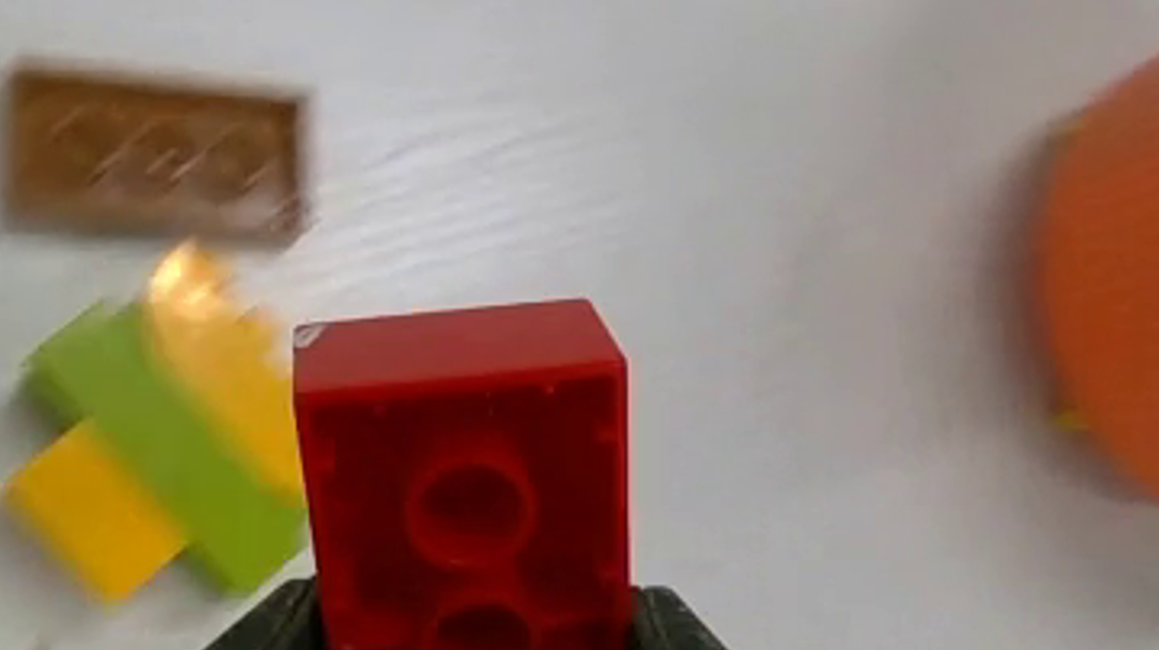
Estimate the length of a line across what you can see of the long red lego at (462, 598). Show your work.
True size ≈ 3.0 cm
Edge pixels: (323, 613), (628, 581)
Size in the image = √((628 - 323)² + (613 - 581)²) = 307 px
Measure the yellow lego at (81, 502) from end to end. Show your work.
True size ≈ 3.1 cm
Edge pixels: (39, 453), (147, 577)
Size in the image = √((147 - 39)² + (577 - 453)²) = 164 px
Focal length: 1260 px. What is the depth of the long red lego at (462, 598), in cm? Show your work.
Depth = focal length × true size / size in the image = 1260 × 3.0 / 307 = 12.3 cm
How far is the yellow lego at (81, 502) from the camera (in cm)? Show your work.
Depth = focal length × true size / size in the image = 1260 × 3.1 / 164 = 23.8 cm
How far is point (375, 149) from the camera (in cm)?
30.2
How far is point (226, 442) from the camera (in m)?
0.25
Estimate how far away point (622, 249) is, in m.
0.33
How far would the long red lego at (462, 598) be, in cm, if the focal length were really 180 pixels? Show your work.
Depth = focal length × true size / size in the image = 180 × 3.0 / 307 = 1.8 cm
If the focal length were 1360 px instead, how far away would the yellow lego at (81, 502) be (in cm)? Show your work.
Depth = focal length × true size / size in the image = 1360 × 3.1 / 164 = 25.7 cm
